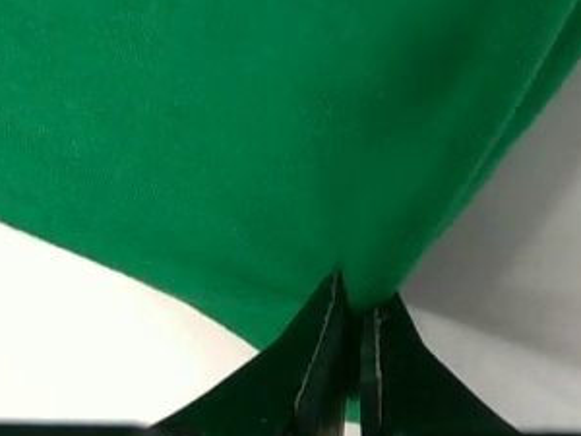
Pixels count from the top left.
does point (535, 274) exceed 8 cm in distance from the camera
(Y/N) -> Y
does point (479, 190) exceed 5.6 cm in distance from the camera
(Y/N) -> Y
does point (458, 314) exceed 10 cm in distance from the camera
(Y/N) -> Y
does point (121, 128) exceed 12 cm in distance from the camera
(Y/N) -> Y
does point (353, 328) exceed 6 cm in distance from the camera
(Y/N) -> Y
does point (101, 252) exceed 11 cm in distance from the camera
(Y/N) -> Y
